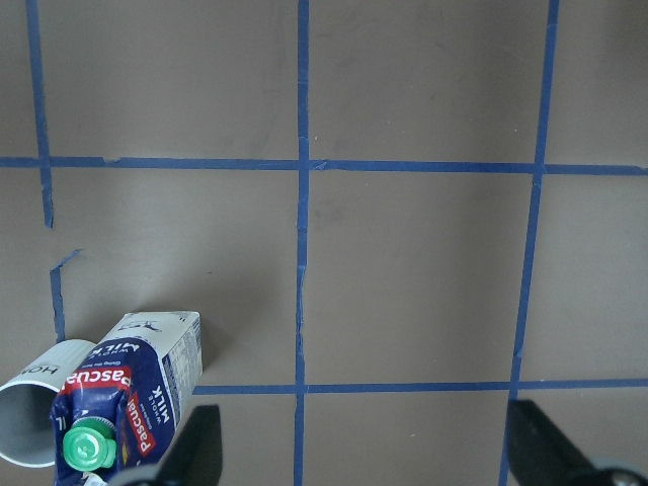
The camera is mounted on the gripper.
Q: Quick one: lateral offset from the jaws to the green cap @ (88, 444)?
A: left 16.0 cm
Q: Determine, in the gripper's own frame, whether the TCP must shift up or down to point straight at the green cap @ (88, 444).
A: down
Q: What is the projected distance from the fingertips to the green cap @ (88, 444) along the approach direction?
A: 12.3 cm
